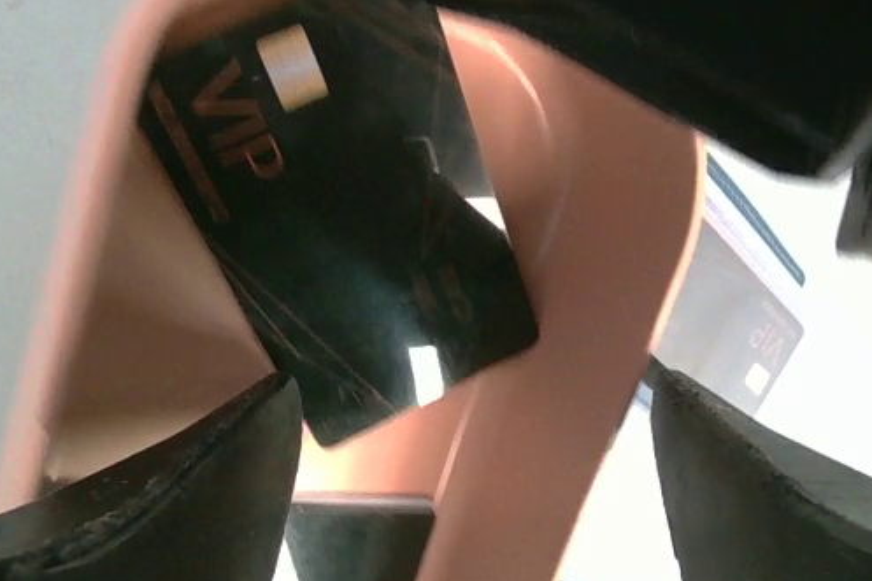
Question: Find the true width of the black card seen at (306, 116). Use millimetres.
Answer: I'd say 54 millimetres.

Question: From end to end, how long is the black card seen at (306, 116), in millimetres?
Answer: 80 millimetres end to end.

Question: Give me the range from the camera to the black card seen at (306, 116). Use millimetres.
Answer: Depth: 136 millimetres.

